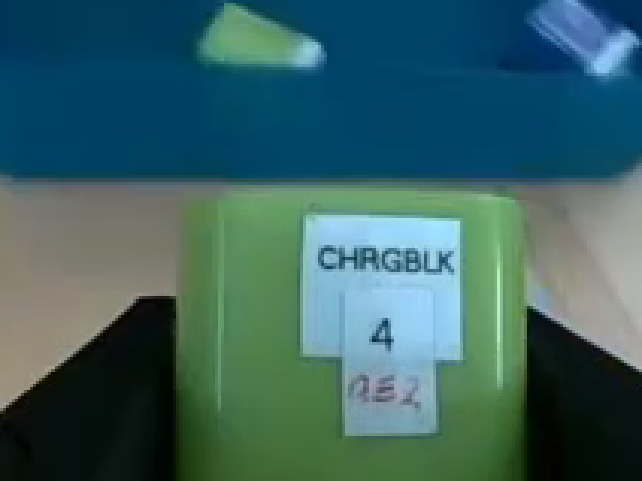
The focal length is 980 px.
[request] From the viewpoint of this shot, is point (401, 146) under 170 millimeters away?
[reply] No
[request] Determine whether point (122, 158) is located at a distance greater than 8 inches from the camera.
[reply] Yes
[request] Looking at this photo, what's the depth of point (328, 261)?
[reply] 8.6 centimeters
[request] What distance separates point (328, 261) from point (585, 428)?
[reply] 2.5 centimeters
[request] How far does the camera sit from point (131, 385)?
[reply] 8.1 centimeters
